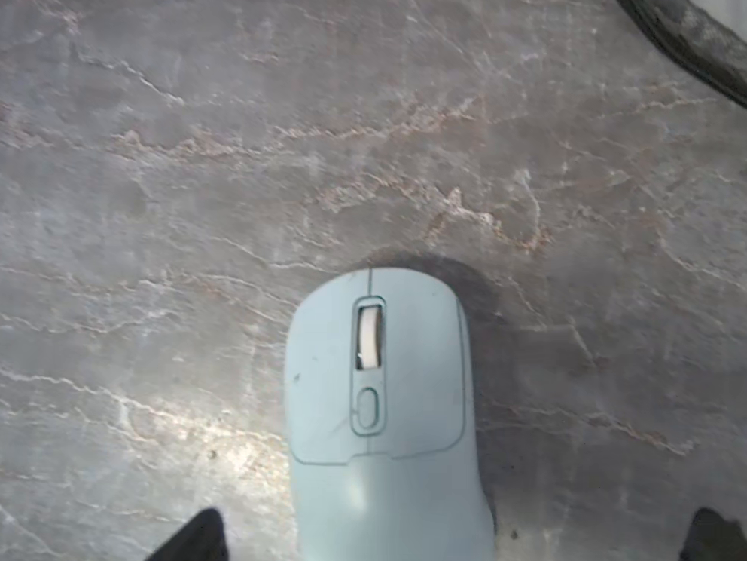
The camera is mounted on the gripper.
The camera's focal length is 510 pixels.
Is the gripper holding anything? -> No, the gripper isn't holding anything.
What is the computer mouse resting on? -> A grey, stone-look surface
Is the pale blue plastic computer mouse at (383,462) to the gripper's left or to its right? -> left
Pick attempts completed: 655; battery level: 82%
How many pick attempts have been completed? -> 655 pick attempts
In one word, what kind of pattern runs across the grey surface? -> Veined
